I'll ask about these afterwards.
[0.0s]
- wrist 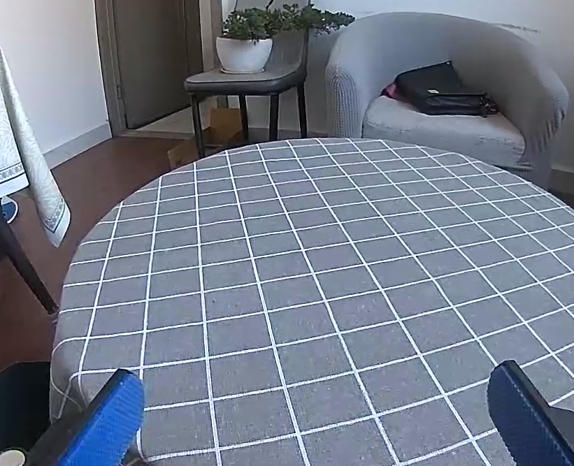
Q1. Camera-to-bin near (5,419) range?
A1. ~51.3cm

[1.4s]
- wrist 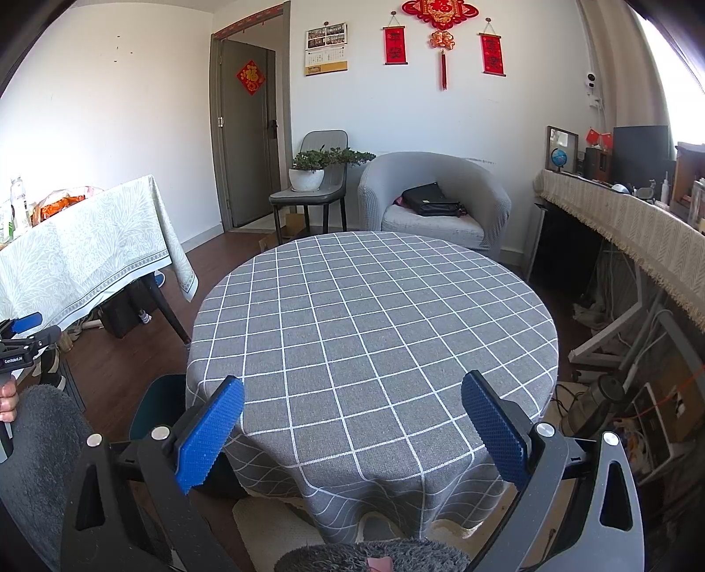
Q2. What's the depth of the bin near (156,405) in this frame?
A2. ~49.0cm

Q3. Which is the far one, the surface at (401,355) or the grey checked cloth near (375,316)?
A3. the grey checked cloth near (375,316)

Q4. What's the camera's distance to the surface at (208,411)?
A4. ~7.7cm

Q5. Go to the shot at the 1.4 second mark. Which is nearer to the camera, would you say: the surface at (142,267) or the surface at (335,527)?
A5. the surface at (335,527)

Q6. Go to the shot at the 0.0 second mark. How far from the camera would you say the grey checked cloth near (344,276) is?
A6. ~30.9cm

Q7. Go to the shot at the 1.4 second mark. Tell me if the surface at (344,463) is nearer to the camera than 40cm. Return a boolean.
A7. true

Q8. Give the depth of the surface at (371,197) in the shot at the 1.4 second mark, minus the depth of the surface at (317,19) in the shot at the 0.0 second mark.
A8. -37.7cm

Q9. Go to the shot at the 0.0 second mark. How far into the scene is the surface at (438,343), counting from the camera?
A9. ~24.3cm

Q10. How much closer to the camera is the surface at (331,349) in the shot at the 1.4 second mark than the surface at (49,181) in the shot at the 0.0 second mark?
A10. 50.7cm

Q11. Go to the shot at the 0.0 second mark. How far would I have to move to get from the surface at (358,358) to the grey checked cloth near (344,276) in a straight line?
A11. ~8.2cm

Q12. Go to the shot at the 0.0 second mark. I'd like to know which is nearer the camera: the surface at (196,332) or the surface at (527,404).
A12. the surface at (527,404)

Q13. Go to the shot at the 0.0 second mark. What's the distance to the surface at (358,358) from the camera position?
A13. ~23.9cm

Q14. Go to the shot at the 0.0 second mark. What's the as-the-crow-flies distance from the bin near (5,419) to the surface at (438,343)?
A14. ~63.4cm

